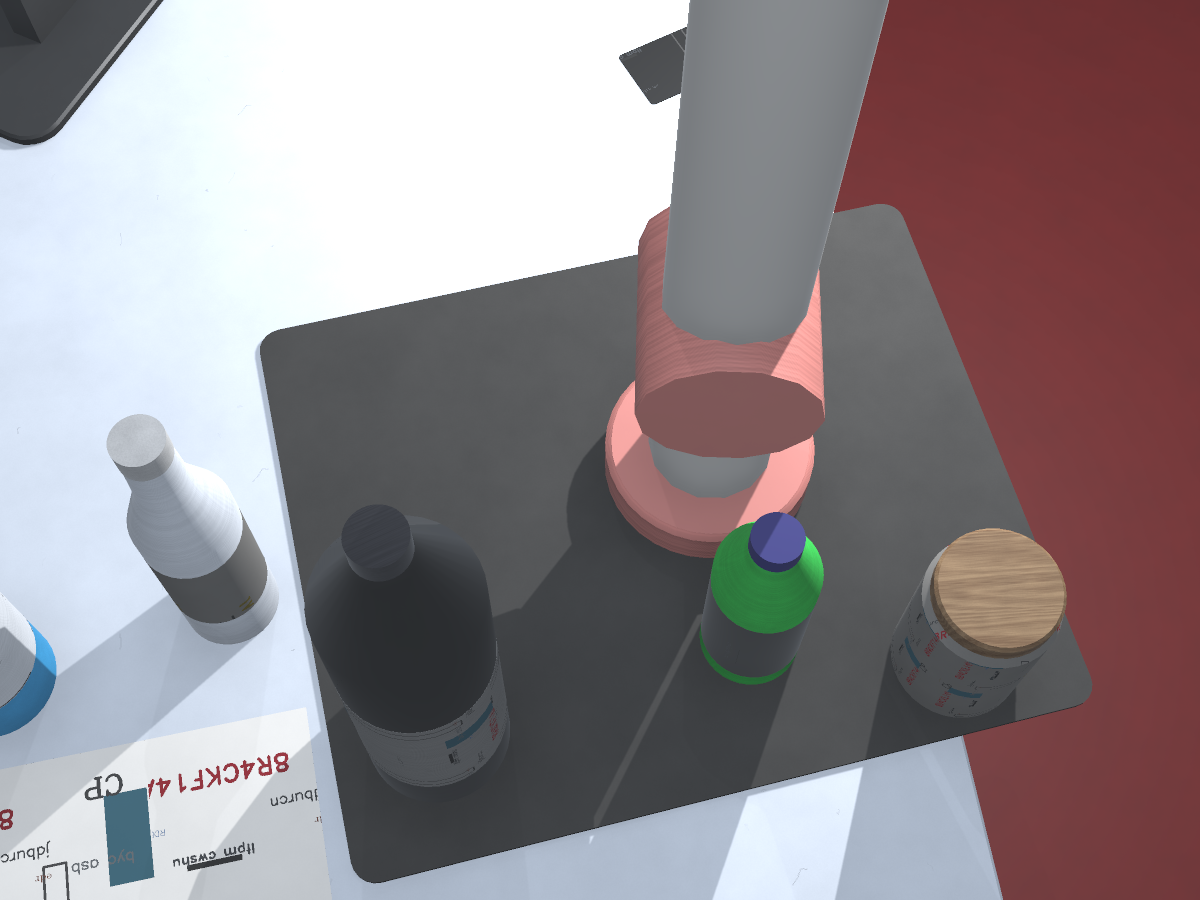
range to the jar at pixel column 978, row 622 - 84.0 centimetres
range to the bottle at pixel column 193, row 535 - 83.0 centimetres
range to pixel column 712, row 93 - 63.2 centimetres
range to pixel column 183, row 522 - 82.1 centimetres
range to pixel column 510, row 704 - 94.6 centimetres
